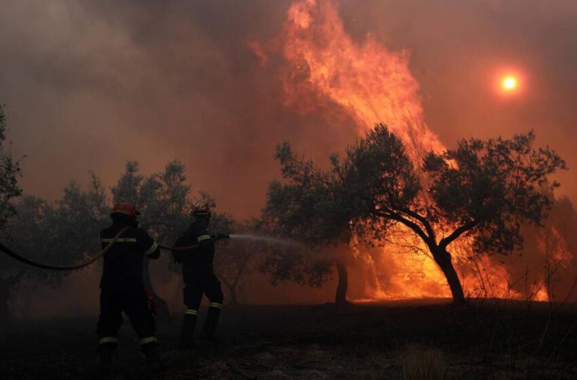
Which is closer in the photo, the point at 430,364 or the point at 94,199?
the point at 430,364

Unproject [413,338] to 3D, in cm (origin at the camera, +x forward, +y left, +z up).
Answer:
(877, -269, -321)

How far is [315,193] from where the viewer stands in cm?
1922

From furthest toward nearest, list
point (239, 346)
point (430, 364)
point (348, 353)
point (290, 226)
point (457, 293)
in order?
1. point (290, 226)
2. point (457, 293)
3. point (239, 346)
4. point (348, 353)
5. point (430, 364)

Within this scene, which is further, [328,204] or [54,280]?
[54,280]

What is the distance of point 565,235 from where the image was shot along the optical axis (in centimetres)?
4603

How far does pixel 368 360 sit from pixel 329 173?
13.6m

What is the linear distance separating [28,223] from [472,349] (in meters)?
30.6

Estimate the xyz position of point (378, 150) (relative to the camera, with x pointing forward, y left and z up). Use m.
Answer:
(18.19, -4.03, 1.78)

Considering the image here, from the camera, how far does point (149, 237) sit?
758 centimetres

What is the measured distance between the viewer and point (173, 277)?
49.2 metres

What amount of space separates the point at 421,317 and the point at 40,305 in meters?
49.5

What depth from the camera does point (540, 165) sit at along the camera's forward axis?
18.1 metres

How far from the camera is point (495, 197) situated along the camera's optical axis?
17.4 metres

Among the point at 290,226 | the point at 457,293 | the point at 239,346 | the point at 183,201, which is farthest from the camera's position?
the point at 183,201

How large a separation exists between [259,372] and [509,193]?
1579cm

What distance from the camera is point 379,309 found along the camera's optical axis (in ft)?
65.9

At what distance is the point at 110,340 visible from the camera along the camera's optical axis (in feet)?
21.6

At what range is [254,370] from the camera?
21.1ft

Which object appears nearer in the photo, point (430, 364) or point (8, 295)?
point (430, 364)

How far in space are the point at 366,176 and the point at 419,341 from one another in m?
10.3

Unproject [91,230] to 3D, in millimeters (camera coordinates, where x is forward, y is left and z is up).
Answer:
(25312, 12240, -2516)

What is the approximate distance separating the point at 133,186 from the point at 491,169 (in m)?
21.0
